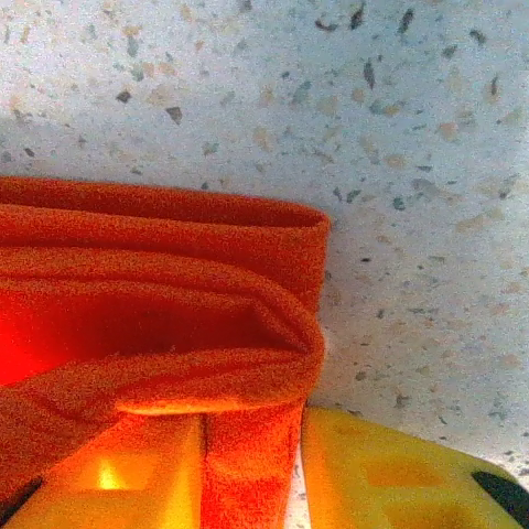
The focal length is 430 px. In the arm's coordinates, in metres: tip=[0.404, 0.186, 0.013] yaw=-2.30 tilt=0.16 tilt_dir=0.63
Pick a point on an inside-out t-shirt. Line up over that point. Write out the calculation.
Inside-out t-shirt: pixel (114, 277)
Going straight down, the gripper lands at: (252, 429)
Offset right in the image ≈ -0.022 m
Offset up in the image ≈ 0.039 m
Image right, in the arm's axes = (cos(yaw), sin(yaw)) = (cos(-2.30), sin(-2.30)) = (-0.666, -0.746)
Image up, in the arm's axes = (-sin(yaw), cos(yaw)) = (0.746, -0.666)
Move = offset right * image right + offset up * image up = -0.022 * (-0.666, -0.746) + 0.039 * (0.746, -0.666) = (0.044, -0.010) m
Target = tip + move = (0.404, 0.186) + (0.044, -0.010) = (0.448, 0.176) m
Distance to move = sqrt(0.044^2 + (-0.010)^2) = 0.045 m
Lined up to begin with (within 0.02 m)? 0.045 >= 0.02, so no
